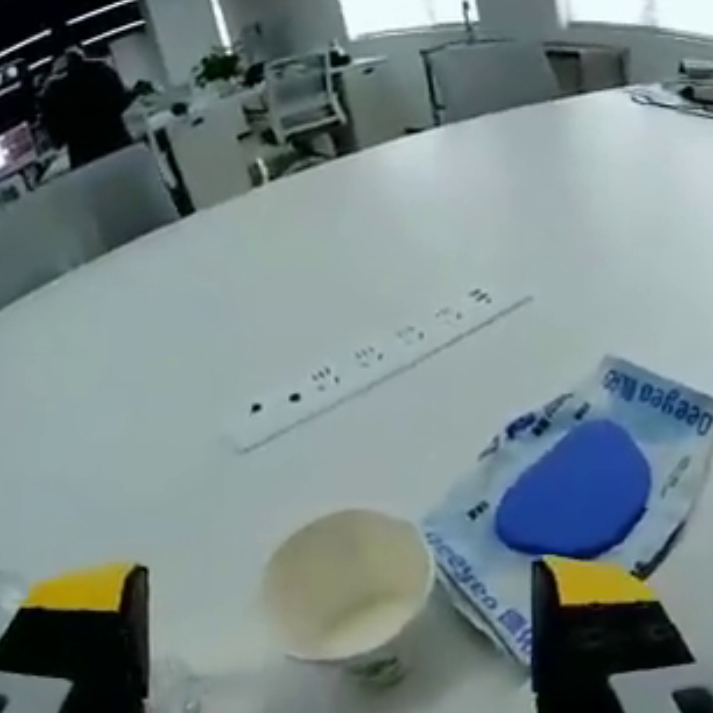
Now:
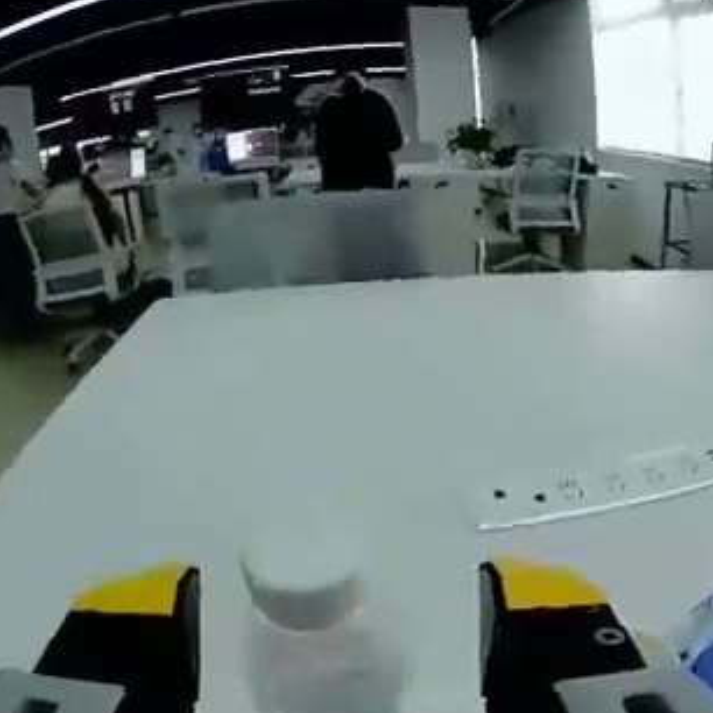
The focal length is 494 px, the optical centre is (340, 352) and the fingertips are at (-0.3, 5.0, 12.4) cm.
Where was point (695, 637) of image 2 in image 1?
[489, 485]
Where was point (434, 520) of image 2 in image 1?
[210, 459]
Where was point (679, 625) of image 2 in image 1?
[467, 478]
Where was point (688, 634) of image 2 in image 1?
[479, 485]
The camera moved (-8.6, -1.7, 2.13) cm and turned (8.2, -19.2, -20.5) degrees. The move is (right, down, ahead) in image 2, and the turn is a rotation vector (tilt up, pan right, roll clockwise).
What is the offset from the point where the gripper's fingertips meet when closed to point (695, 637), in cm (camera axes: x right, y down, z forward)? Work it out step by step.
Match in image 1: (489, 485)
Lens distortion: too large to triangulate
Depth ≈ 20.3 cm
Right of the camera ≈ 21.6 cm
Down from the camera ≈ 17.4 cm
Offset = (right, down, depth) - fingertips = (21.6, 17.4, 20.3) - (-0.3, 5.0, 12.4) = (21.9, 12.4, 7.9) cm
Between the fingers? no
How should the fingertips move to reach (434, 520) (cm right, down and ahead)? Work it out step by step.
Match in image 1: (210, 459)
Lens distortion: too large to triangulate
Depth ≈ 35.2 cm
Right of the camera ≈ 7.1 cm
Down from the camera ≈ 12.7 cm
Offset = (right, down, depth) - fingertips = (7.1, 12.7, 35.2) - (-0.3, 5.0, 12.4) = (7.4, 7.7, 22.8) cm
Between the fingers? no
